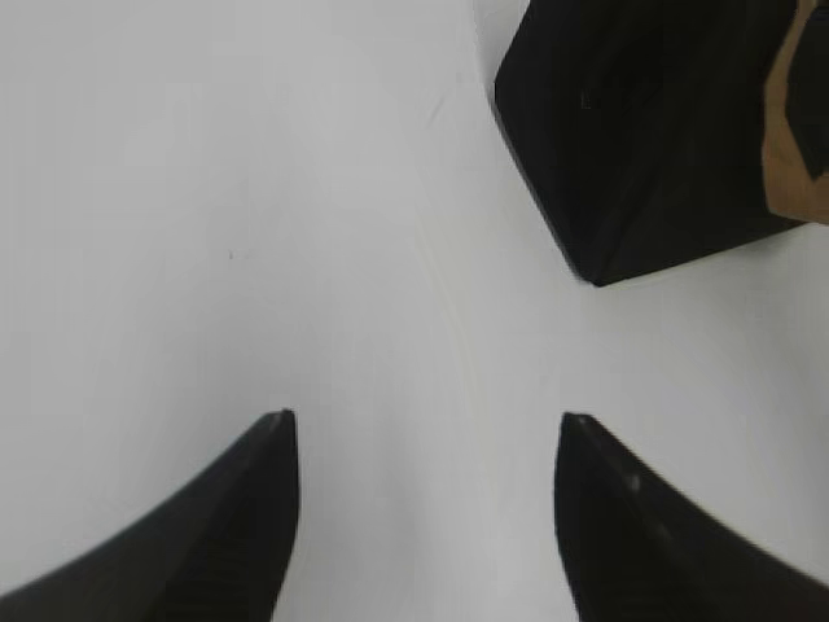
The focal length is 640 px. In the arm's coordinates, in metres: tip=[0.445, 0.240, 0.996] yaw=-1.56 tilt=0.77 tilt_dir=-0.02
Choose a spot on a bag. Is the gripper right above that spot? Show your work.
Bag: at (648, 130)
Where the gripper would land: (407, 522)
Offset right in the picture ≈ 0.105 m
Offset up in the picture ≈ 0.164 m
Picture right, in the arm's axes = (cos(yaw), sin(yaw)) = (cos(-1.56), sin(-1.56)) = (0.011, -1.000)
Picture up, in the arm's axes = (-sin(yaw), cos(yaw)) = (1.000, 0.011)
Move = offset right × picture right + offset up × picture up = 0.105 × (0.011, -1.000) + 0.164 × (1.000, 0.011) = (0.165, -0.103) m
New position = tip + move = (0.445, 0.240) + (0.165, -0.103) = (0.610, 0.137) m
Distance to move = √(0.165² + (-0.103)²) = 0.195 m
Lined up (within 0.02 m)? 0.195 ≥ 0.02, so no
